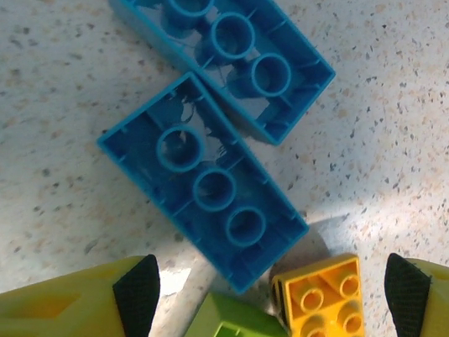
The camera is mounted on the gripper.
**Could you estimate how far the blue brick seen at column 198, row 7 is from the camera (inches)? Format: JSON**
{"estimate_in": 4}

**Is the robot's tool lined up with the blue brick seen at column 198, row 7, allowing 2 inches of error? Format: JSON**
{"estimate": false}

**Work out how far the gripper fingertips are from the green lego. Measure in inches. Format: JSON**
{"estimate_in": 1}

